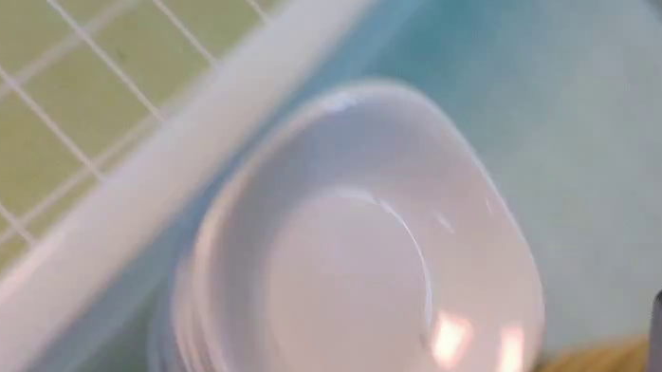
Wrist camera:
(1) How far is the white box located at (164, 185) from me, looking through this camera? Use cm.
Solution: about 25.1 centimetres
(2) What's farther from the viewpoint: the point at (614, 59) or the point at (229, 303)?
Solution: the point at (614, 59)
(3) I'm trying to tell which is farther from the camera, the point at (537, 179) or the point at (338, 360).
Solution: the point at (537, 179)
